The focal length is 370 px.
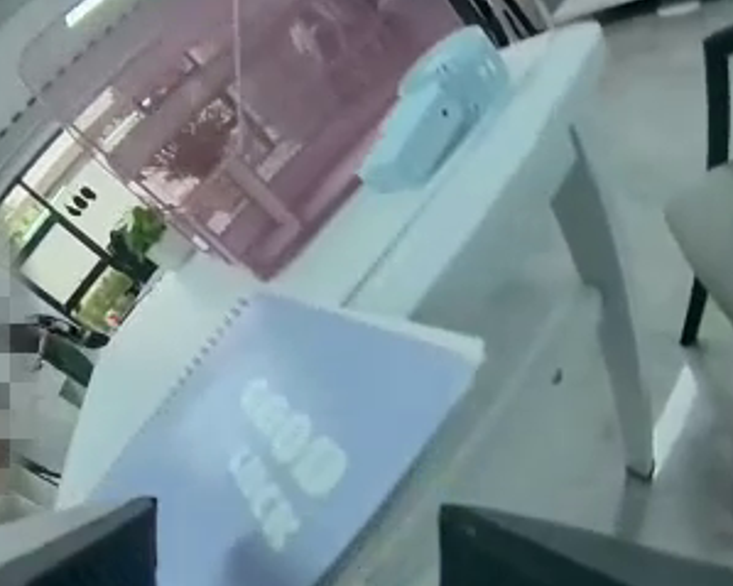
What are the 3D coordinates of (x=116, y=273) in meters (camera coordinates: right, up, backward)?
(-3.082, 0.307, -3.976)

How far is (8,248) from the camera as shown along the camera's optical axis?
10.276ft

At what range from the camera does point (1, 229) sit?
10.033 feet

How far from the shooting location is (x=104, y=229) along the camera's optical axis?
12.670 ft

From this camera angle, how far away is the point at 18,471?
1.789 m

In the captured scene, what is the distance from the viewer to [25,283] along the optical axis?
3277mm

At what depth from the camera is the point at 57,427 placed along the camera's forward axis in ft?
8.580

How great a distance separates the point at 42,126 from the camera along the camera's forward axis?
126.02 inches

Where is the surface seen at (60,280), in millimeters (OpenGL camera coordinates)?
(-3647, 235, -3553)

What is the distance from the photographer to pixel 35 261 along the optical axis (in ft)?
10.993

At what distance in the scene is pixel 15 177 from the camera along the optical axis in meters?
3.131

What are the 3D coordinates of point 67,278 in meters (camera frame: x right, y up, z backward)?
(-3.572, 0.262, -3.607)
